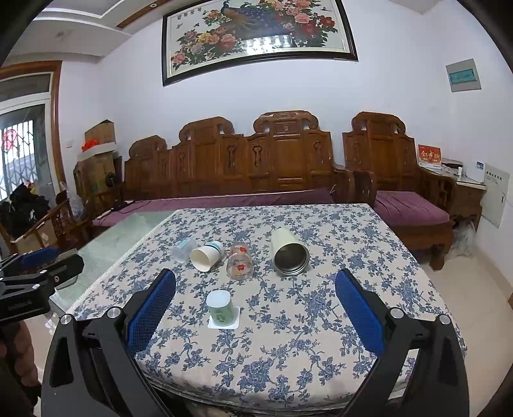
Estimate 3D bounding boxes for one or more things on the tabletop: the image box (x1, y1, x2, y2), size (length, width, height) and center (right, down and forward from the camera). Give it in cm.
white paper cup: [206, 290, 237, 326], [4.8, 4.0, 6.1], [-6.6, 19.8, 34.7] cm

